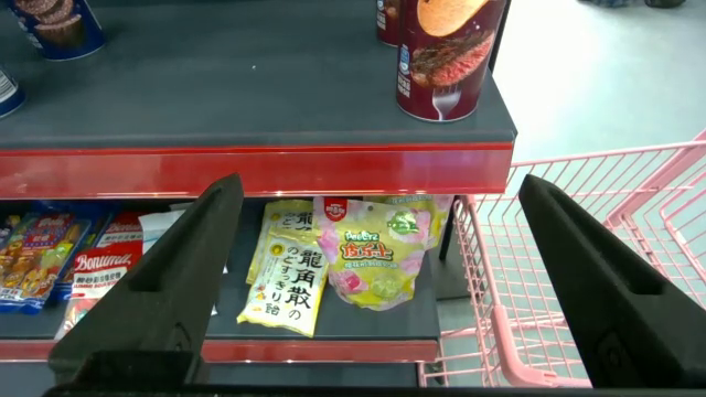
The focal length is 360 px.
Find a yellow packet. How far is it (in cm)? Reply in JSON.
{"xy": [373, 235], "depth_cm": 52.0}
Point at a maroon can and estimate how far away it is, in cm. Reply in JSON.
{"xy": [449, 27], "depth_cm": 22.6}
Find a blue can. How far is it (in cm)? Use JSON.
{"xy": [60, 25], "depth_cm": 35.3}
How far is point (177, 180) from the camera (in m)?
0.28
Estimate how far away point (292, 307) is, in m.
0.60
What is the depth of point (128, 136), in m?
0.28
